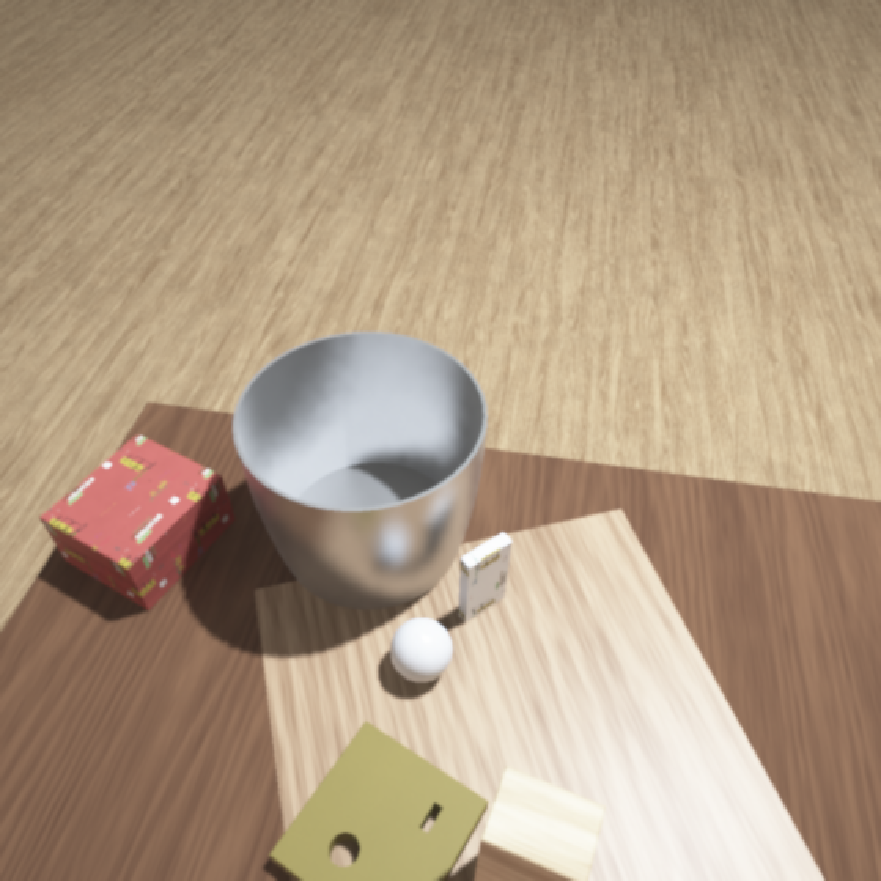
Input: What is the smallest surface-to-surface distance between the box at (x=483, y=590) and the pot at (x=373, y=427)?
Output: 18 mm
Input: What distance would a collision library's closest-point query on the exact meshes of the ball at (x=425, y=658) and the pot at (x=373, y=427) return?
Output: 25 mm
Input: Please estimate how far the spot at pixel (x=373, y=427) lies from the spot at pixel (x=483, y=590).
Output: 176 mm
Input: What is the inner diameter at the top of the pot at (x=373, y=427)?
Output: 167 mm
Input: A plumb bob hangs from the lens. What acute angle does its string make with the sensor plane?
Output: 47 degrees
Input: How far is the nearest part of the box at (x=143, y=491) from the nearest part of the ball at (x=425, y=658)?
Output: 177 mm
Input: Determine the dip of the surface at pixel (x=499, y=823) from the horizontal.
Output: 0 degrees
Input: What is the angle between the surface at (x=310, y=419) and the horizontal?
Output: 84 degrees
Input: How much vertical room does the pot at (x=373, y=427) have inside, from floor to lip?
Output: 133 mm
